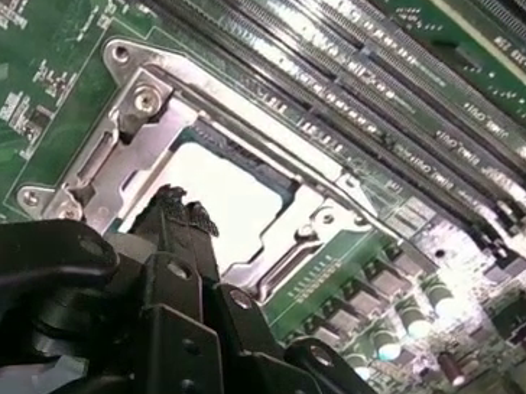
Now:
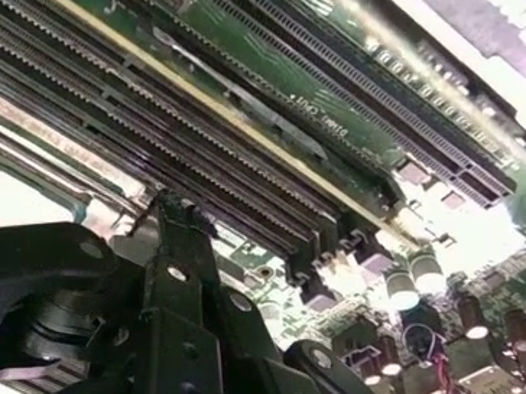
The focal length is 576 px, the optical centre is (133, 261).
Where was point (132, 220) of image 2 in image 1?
[336, 202]
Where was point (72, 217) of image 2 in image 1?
[280, 202]
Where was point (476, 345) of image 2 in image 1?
out of view
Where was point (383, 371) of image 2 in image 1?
out of view
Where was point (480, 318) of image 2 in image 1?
out of view
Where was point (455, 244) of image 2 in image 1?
out of view
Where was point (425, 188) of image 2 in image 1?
out of view
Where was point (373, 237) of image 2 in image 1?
out of view
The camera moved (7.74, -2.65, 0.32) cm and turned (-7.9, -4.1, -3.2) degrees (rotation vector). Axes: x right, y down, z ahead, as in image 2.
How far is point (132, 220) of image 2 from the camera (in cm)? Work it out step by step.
Match in image 1: (336, 202)
Lens distortion: small
With the camera's turn undone = (336, 202) rotated by (7.9, 4.1, 3.2) degrees = (394, 130)
Disparity in x = 394 - 132 = 262 px
Pixels from centre = 394 - 133 = 261 px
Depth = (focal length * move right - pixels from centre * move ahead) / disparity = (576 * 7.74 - 261 * 0.32) / 262 = (4458.24 - 83.52) / 262 = 4374.72 / 262 = 16.7 cm
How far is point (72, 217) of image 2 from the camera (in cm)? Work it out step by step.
Match in image 1: (280, 202)
Lens distortion: small
With the camera's turn undone = (280, 202) rotated by (7.9, 4.1, 3.2) degrees = (334, 128)
Disparity in x = 334 - 72 = 262 px
Pixels from centre = 334 - 133 = 201 px
Depth = (focal length * move right - pixels from centre * move ahead) / disparity = (576 * 7.74 - 201 * 0.32) / 262 = (4458.24 - 64.32) / 262 = 4393.92 / 262 = 16.8 cm
